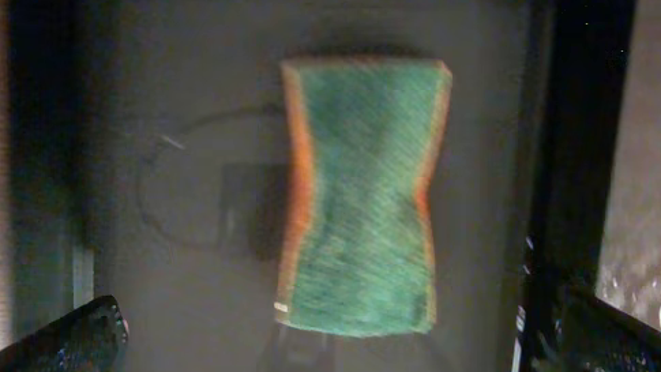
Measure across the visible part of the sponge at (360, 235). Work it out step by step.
Physical size: about 9.8 cm
Opposite edges: (358, 337), (366, 56)
Size in pixels = sqrt((366 - 358)^2 + (337 - 56)^2) = 281 px
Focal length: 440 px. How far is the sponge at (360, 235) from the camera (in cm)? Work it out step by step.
Depth = focal length * physical size / size in pixels = 440 * 9.8 / 281 = 15.3 cm
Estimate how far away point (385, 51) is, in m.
0.171
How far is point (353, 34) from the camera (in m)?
0.169
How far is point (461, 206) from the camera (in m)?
0.179
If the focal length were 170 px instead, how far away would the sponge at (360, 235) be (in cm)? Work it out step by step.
Depth = focal length * physical size / size in pixels = 170 * 9.8 / 281 = 5.9 cm
